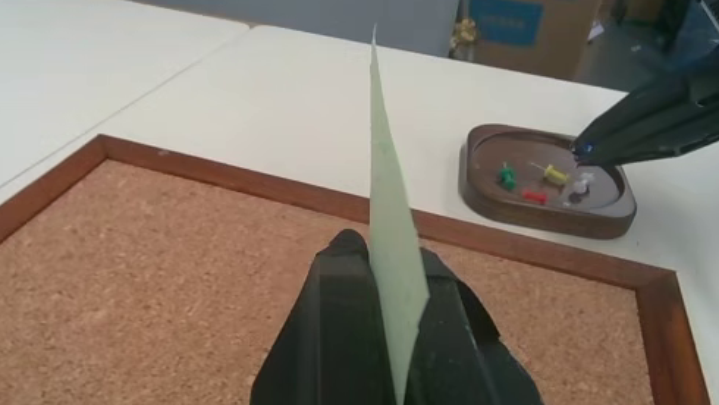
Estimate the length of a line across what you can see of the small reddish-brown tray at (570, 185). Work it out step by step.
Real size ≈ 9.1 cm
Endpoints: (460, 165), (633, 197)
Apparent size = √((633 - 460)² + (197 - 165)²) = 176 px
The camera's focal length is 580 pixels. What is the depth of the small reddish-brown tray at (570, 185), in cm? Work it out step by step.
Depth = focal length × real size / apparent size = 580 × 9.1 / 176 = 30.0 cm
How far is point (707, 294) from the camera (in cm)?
25.4
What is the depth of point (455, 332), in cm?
6.6
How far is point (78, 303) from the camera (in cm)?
21.7
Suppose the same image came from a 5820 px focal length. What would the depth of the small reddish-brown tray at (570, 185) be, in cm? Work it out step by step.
Depth = focal length × real size / apparent size = 5820 × 9.1 / 176 = 300.9 cm
